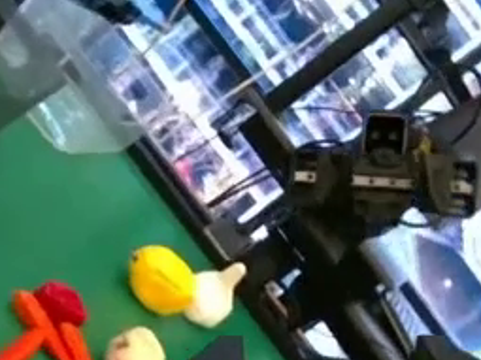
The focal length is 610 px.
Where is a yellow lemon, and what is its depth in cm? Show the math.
Location: (159, 270)
Endpoints: (163, 247), (163, 313)
Span in the image = 313 - 247 = 66 px
Actual span ~ 5.6 cm
Depth = focal length * actual span / span in the image = 610 * 5.6 / 66 = 51.8 cm
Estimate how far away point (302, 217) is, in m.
0.737
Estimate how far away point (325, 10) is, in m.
3.179
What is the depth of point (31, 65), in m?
0.456
